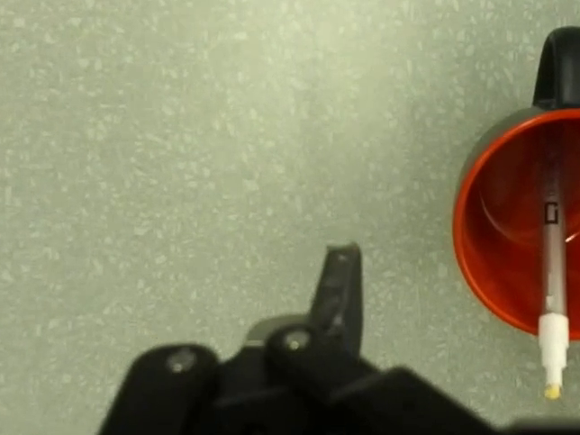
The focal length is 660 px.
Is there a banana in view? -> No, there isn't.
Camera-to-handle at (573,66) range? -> 230 mm
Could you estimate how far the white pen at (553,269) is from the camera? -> 244 mm
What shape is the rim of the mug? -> The rim of the mug is round.
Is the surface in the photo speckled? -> Yes, it is.
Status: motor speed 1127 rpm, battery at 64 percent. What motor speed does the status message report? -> The reported motor speed is 1127 rpm.
